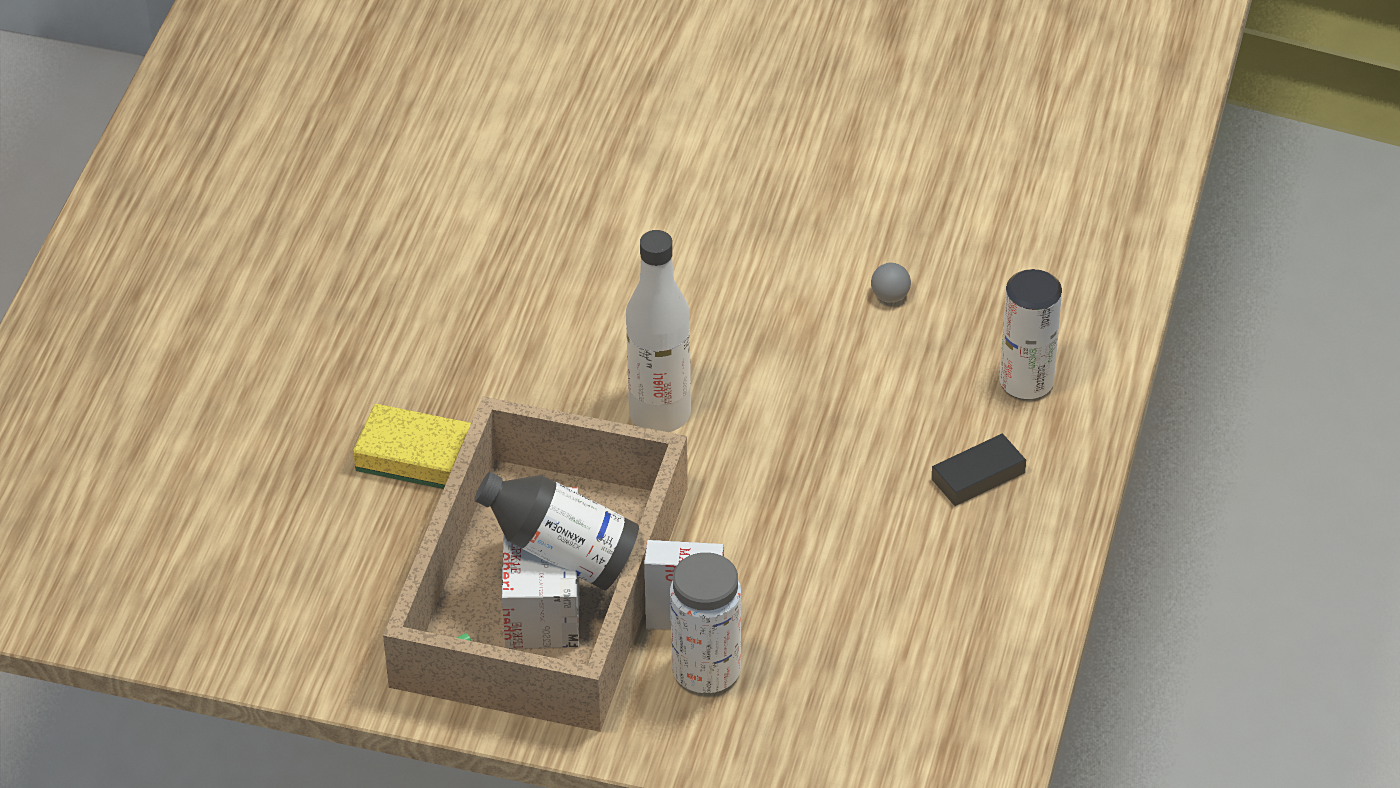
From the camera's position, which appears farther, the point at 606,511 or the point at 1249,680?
the point at 1249,680

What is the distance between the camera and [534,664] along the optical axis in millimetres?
3393

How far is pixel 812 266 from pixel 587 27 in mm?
428

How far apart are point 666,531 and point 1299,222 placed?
167.8cm

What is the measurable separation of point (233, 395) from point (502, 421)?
0.948 ft

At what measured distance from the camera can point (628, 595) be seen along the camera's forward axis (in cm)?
344.6

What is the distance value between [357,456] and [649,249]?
35.5 cm

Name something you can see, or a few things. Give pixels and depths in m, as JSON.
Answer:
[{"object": "box", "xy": [978, 469], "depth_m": 3.619}, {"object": "bottle", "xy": [658, 341], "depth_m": 3.586}]

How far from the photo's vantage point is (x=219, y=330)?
3.78 metres

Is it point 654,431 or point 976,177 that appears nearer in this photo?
point 654,431

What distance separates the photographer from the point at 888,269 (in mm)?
3773

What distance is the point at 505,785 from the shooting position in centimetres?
438.1

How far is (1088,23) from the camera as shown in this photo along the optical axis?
4.08 meters

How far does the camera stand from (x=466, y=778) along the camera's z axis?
14.397 feet

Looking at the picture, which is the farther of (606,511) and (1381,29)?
(1381,29)

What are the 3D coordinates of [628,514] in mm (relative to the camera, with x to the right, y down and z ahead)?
(-67, 114, 3607)

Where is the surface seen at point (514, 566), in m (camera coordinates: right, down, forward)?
(-0.168, 0.156, 3.468)

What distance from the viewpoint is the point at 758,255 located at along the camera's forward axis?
12.607 feet
